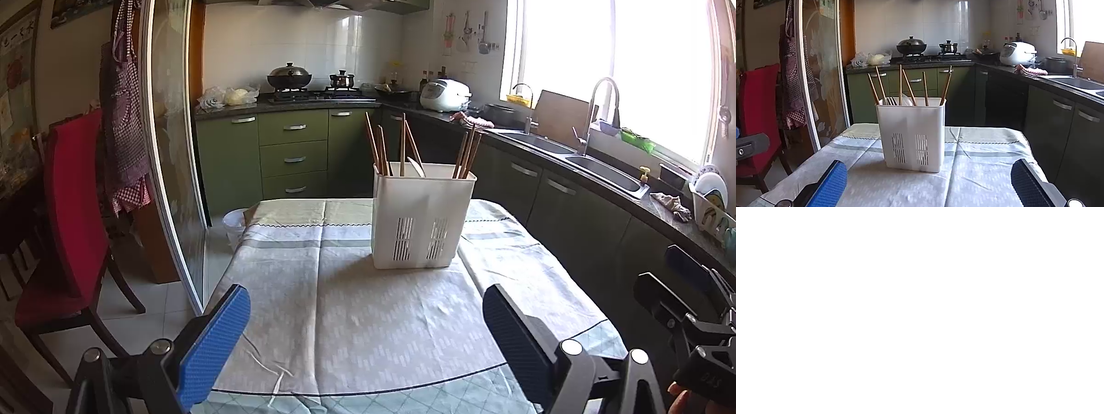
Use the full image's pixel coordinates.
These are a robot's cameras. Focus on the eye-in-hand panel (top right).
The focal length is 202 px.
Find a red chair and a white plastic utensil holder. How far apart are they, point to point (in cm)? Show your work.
Red chair: at (759, 117), depth: about 87.3 cm
White plastic utensil holder: at (913, 131), depth: about 41.4 cm
Difference in the image plane: about 94.0 cm
Depth difference = 87.3 - 41.4 = 45.9 cm
Total distance = sqrt(difference in the image plane^2 + depth difference^2) = sqrt(94.0^2 + 45.9^2) = 104.6 cm
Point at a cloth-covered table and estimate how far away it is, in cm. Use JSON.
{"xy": [928, 202], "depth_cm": 35.1}
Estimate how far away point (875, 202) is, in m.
0.352
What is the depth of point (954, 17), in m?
2.322
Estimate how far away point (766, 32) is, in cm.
197.2
